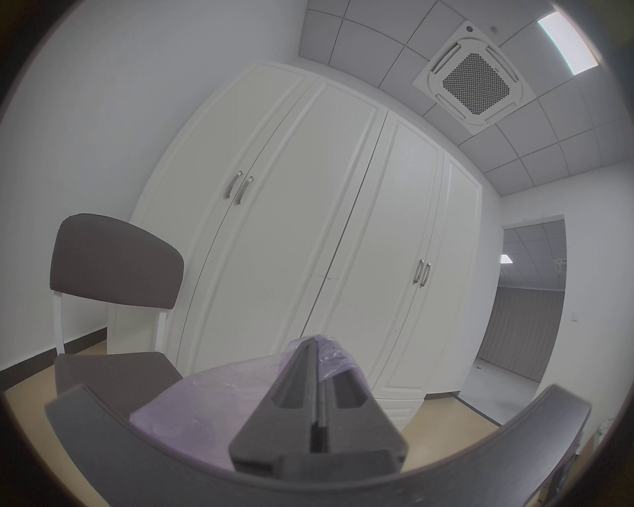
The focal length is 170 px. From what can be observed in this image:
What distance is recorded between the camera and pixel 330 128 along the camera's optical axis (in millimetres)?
617

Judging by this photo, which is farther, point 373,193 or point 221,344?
point 373,193

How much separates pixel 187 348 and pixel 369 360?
27.80 inches

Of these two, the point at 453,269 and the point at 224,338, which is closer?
the point at 224,338

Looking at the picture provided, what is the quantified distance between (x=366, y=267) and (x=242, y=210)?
48.5 cm

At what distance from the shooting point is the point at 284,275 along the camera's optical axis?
0.560 metres

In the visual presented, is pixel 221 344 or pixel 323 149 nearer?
pixel 221 344

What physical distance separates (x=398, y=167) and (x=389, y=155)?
0.067 m

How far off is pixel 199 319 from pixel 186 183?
0.488 meters

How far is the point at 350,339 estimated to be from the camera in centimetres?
59.6

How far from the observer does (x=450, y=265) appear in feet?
2.312

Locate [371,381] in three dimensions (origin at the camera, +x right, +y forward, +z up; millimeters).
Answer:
(235, 606, -544)

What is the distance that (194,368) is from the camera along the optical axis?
1.580 ft

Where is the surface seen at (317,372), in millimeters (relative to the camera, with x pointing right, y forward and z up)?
(0, 64, -51)

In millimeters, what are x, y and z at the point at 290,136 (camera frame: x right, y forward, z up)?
(-103, 584, 462)

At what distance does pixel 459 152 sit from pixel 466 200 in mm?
1618

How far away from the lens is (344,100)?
64.1cm

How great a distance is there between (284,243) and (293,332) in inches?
12.10

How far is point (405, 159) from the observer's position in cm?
68.0

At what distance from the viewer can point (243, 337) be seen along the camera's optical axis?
52.4 cm

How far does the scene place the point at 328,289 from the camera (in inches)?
23.09
